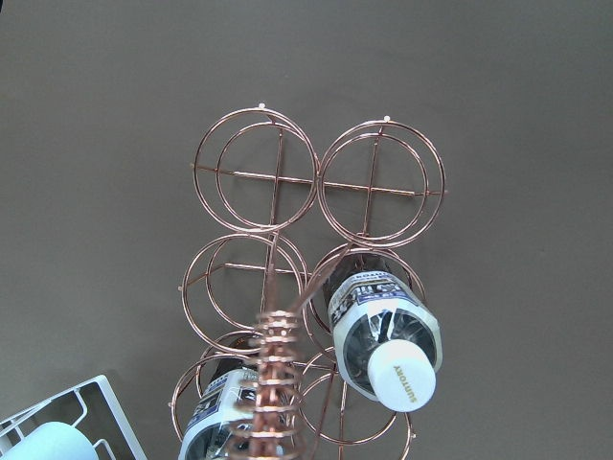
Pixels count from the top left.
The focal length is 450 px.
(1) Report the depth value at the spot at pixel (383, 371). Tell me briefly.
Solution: The scene depth at the spot at pixel (383, 371) is 20.6cm.
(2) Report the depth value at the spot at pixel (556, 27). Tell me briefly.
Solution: The scene depth at the spot at pixel (556, 27) is 39.2cm.
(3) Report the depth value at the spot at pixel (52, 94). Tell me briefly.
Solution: The scene depth at the spot at pixel (52, 94) is 43.0cm.
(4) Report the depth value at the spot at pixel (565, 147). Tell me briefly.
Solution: The scene depth at the spot at pixel (565, 147) is 39.8cm.
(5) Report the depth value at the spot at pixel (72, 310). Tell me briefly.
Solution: The scene depth at the spot at pixel (72, 310) is 44.5cm.
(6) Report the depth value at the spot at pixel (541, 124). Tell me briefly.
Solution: The scene depth at the spot at pixel (541, 124) is 39.9cm.
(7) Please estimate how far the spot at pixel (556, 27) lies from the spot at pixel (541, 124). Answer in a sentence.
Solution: The vector from the spot at pixel (556, 27) to the spot at pixel (541, 124) has a length of 8.5cm.
